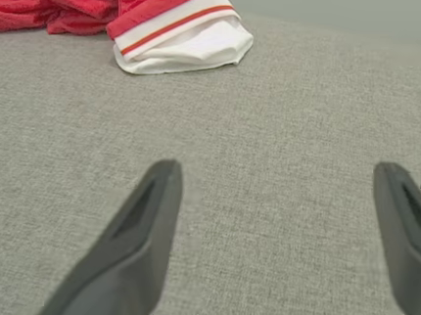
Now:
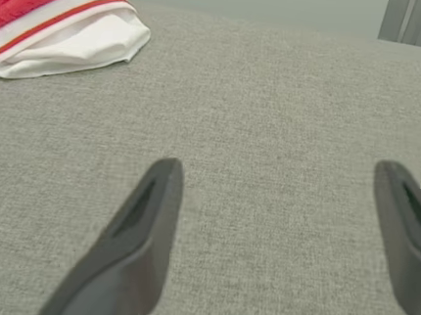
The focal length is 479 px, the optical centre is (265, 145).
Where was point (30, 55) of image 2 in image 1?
[156, 54]
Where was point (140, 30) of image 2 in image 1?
[245, 37]
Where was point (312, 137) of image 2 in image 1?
[411, 142]
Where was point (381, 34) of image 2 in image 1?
out of view
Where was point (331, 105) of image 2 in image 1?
out of view
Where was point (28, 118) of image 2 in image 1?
[156, 110]
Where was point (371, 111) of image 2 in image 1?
out of view
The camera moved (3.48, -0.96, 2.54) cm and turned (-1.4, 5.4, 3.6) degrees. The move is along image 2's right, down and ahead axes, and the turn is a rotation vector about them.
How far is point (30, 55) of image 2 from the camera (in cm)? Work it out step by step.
Match in image 1: (156, 54)
Lens distortion: small
Without the rotation = (156, 54) rotated by (1.4, -5.4, -3.6) degrees = (101, 48)
Parallax in x = 101 − 30 = 71 px
Pixels from centre = 101 − 265 = -164 px
Depth = (focal length × move right − pixels from centre × move ahead) / parallax = (479 × 3.48 − (-164) × 2.54) / 71 = (1666.92 − (-416.56)) / 71 = 2083.48 / 71 = 29.3 cm
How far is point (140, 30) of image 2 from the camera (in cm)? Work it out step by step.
Match in image 1: (245, 37)
Lens distortion: small
Without the rotation = (245, 37) rotated by (1.4, -5.4, -3.6) degrees = (192, 27)
Parallax in x = 192 − 140 = 52 px
Pixels from centre = 192 − 265 = -73 px
Depth = (focal length × move right − pixels from centre × move ahead) / parallax = (479 × 3.48 − (-73) × 2.54) / 52 = (1666.92 − (-185.42)) / 52 = 1852.34 / 52 = 35.6 cm
